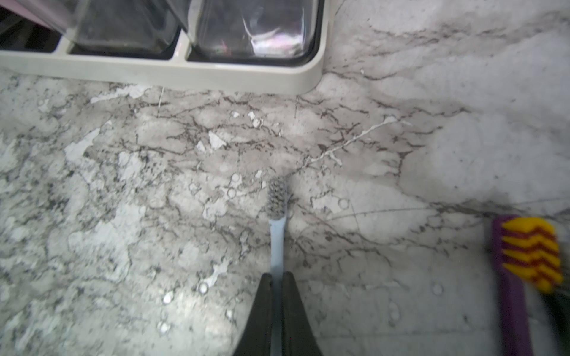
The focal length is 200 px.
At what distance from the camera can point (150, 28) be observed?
0.104 meters

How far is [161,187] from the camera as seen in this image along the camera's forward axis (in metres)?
0.115

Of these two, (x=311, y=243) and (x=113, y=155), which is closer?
(x=311, y=243)

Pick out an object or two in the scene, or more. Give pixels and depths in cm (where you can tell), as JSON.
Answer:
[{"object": "toothbrush holder", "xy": [154, 73], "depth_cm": 11.8}, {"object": "light-blue toothbrush", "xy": [276, 238], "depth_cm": 10.1}, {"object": "worktop", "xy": [401, 155], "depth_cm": 10.4}, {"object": "purple toothbrush", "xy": [524, 262]}]

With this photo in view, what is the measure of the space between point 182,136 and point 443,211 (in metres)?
0.145

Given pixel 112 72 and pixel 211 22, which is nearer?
pixel 211 22

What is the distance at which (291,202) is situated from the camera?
10.5 centimetres

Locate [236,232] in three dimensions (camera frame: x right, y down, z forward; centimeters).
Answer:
(-2.2, 2.9, 10.6)

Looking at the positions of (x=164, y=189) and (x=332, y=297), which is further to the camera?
(x=164, y=189)

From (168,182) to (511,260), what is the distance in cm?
16.7

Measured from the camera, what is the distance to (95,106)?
0.433ft

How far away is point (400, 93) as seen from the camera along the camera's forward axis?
0.363 ft

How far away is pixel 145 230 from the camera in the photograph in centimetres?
11.2

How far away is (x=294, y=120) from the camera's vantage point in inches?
4.50

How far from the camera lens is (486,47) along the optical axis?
0.111 meters

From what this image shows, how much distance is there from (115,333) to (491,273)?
0.602 ft

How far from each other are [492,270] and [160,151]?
0.179 metres

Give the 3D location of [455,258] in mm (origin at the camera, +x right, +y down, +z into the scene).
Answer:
(83, 37, 92)
